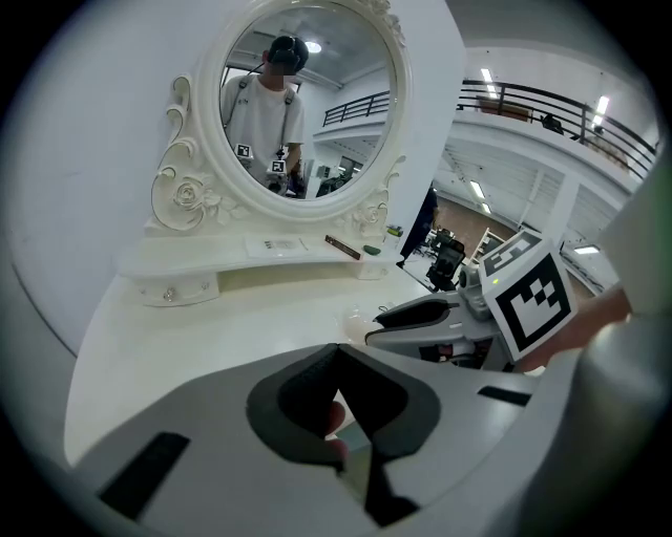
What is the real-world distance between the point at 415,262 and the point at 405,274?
11.789 ft

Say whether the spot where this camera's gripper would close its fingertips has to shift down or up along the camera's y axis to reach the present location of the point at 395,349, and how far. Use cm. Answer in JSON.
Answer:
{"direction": "down", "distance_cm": 2.6}

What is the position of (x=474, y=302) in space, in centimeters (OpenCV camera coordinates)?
(11.5, 2.9, 10.6)

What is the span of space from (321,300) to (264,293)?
13.6 cm

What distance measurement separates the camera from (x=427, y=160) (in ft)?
1.81

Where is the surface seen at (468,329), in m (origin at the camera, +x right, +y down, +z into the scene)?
(0.105, 0.049, 0.098)

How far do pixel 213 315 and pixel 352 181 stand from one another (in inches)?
19.31

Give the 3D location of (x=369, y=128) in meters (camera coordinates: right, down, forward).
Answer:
(0.816, -3.436, 3.107)

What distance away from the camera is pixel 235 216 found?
31.4 centimetres

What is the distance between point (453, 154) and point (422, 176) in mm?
3756

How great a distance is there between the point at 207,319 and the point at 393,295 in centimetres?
48.6

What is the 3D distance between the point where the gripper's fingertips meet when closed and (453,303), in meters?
0.12

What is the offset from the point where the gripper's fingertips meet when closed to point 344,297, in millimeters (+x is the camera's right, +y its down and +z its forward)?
(16, 25, 302)

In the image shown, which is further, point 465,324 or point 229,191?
point 229,191

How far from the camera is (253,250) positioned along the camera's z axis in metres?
0.30

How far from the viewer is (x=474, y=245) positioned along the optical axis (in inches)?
159.80

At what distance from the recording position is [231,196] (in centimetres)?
28.5

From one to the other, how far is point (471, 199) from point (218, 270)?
19.631 feet

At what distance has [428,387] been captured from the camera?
52 mm

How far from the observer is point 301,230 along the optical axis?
42.1cm

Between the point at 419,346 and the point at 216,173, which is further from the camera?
the point at 216,173

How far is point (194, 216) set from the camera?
258mm

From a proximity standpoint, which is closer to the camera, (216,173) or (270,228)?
(216,173)

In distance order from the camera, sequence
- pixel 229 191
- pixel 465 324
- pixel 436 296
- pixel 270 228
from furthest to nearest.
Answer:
pixel 270 228
pixel 229 191
pixel 436 296
pixel 465 324

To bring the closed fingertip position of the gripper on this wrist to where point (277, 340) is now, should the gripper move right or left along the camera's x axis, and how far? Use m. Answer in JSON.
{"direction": "left", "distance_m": 0.110}

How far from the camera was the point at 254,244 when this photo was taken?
1.043ft

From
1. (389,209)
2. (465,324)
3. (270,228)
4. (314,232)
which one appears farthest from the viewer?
(389,209)
